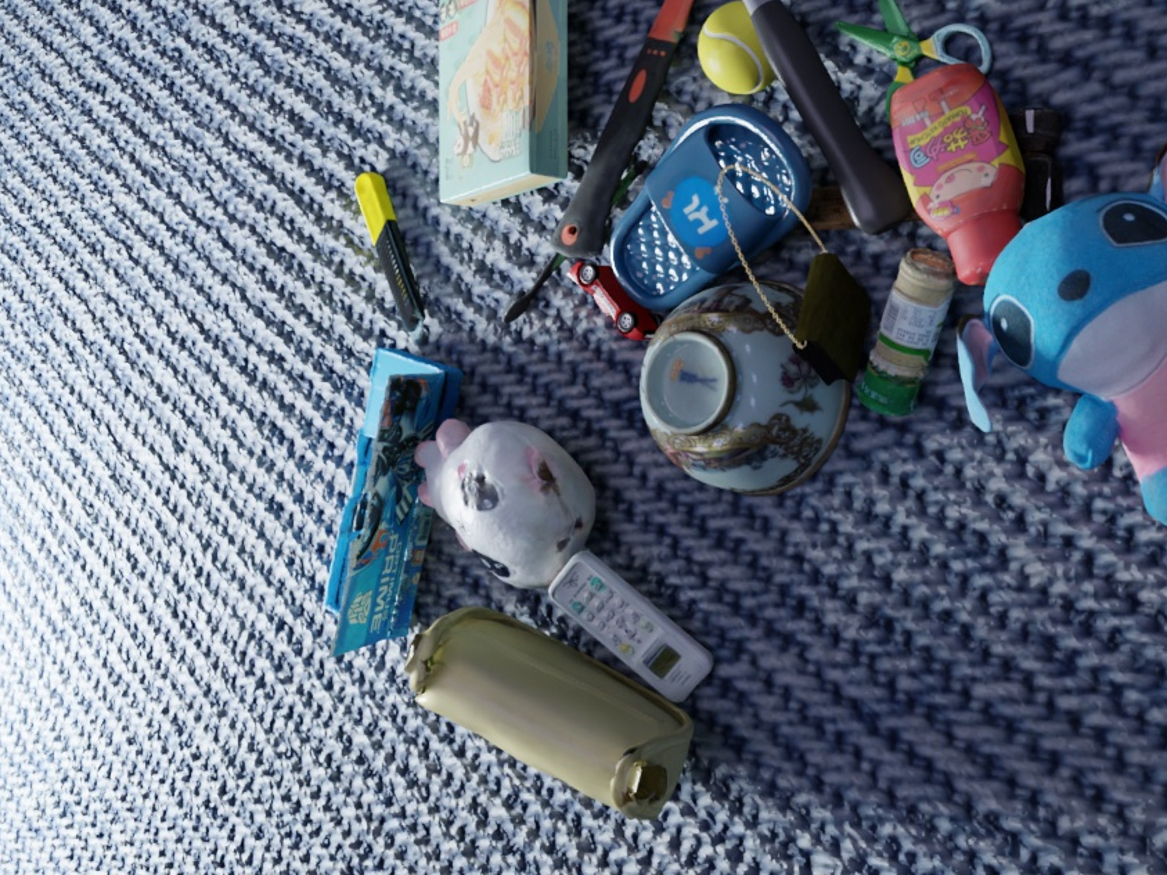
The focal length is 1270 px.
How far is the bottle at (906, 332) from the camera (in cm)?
83.7
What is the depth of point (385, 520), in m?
1.026
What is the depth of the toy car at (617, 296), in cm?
98.9
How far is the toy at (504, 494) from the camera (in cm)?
100.9
